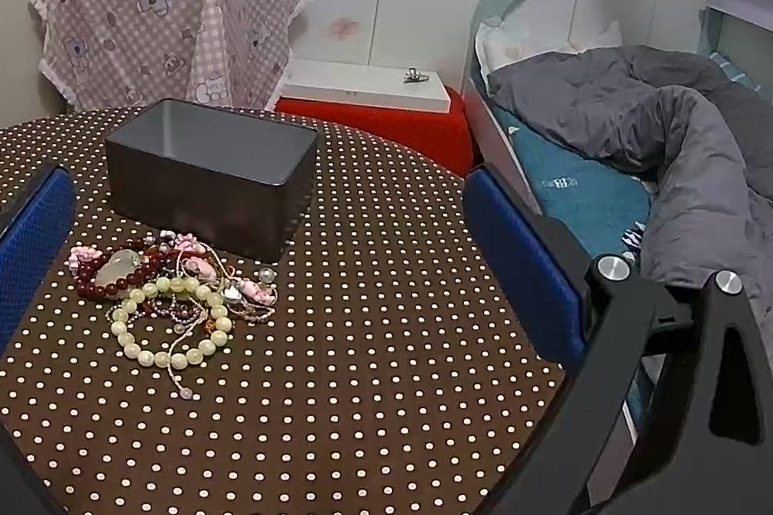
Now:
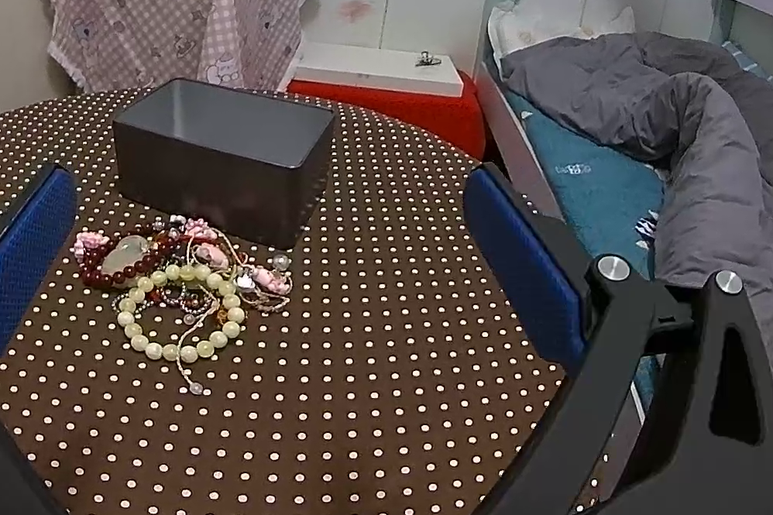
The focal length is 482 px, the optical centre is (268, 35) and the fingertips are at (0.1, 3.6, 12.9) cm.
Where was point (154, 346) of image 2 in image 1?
[146, 354]
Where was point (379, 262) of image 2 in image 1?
[361, 275]
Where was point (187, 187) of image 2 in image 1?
[177, 203]
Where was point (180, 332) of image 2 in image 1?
[171, 341]
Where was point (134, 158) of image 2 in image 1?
[125, 175]
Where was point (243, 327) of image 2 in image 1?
[230, 336]
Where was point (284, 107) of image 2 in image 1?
[270, 127]
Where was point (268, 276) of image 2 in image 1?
[254, 288]
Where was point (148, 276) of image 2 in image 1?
[139, 288]
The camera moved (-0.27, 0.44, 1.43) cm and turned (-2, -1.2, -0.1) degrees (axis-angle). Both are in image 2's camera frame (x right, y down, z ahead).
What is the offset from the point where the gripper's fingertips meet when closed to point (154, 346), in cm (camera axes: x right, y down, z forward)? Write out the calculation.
Same point in image 1: (146, 354)
Lens distortion: too large to triangulate
Depth by eye ≈ 20.1 cm
Right of the camera ≈ -5.7 cm
Down from the camera ≈ 15.7 cm
Offset = (right, down, depth) − fingertips = (-5.7, 15.7, 20.1) − (0.1, 3.6, 12.9) = (-5.8, 12.1, 7.2) cm
If I closed now, would that point be between the fingertips? no
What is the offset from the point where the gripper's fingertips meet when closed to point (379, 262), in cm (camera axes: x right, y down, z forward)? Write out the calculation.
Same point in image 1: (361, 275)
Lens distortion: large, but it has little effect on this depth
Without the rotation = (361, 275) rotated by (2, 1.2, 0.1) degrees = (369, 255)
Shift in x = 369 − 379 = -10 px
Pixels from centre = 369 − 268 = 101 px
Depth = (focal length × move right − pixels from centre × move ahead) ÷ shift = (482 × (-0.27) − 101 × 1.43) ÷ (-10) = (-130.14 − 144.43) ÷ (-10) = -274.57 ÷ (-10) = 27.5 cm
Right of the camera ≈ 7.0 cm
Down from the camera ≈ 14.4 cm
Offset = (right, down, depth) − fingertips = (7.0, 14.4, 27.5) − (0.1, 3.6, 12.9) = (6.9, 10.8, 14.6) cm
If I closed now, would that point be between the fingertips? no
